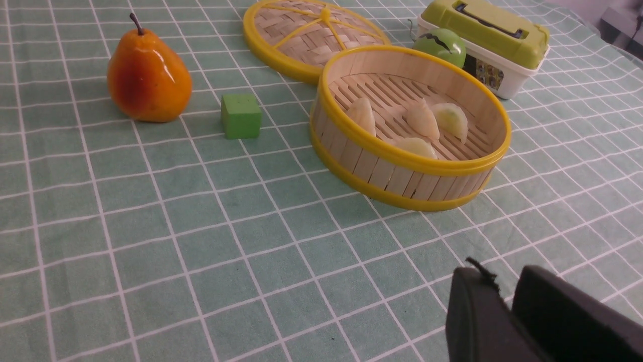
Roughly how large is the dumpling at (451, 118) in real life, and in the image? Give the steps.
True span ≈ 5.1 cm
Opposite edges: (433, 106), (467, 129)
Apparent span = √((467 − 433)² + (129 − 106)²) = 41 px
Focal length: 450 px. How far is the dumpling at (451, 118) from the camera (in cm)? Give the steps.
Depth = focal length × true span / apparent span = 450 × 5.1 / 41 = 56.0 cm
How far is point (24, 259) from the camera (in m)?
0.34
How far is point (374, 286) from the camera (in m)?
0.40
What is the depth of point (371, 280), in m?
0.41
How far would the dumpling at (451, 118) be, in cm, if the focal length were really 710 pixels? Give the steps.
Depth = focal length × true span / apparent span = 710 × 5.1 / 41 = 88.3 cm
